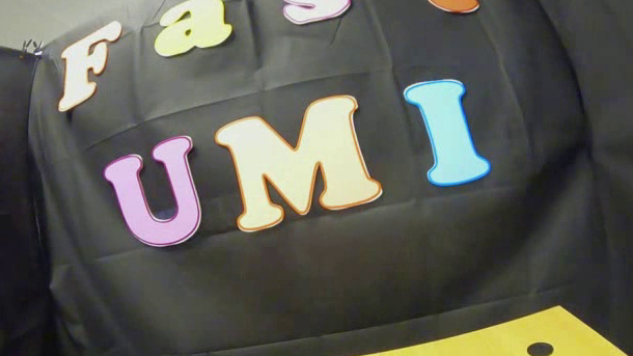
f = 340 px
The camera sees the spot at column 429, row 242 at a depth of 77.6 cm.
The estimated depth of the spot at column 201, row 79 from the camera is 87.3 cm.
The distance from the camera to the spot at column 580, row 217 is 73.8 cm.
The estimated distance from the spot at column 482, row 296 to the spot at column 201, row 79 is 98.7 cm.
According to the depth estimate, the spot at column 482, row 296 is 76.6 cm from the camera.
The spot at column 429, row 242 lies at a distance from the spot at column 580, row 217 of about 46.4 cm.
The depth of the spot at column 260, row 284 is 79.4 cm.
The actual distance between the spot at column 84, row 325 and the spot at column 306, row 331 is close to 72.8 cm.
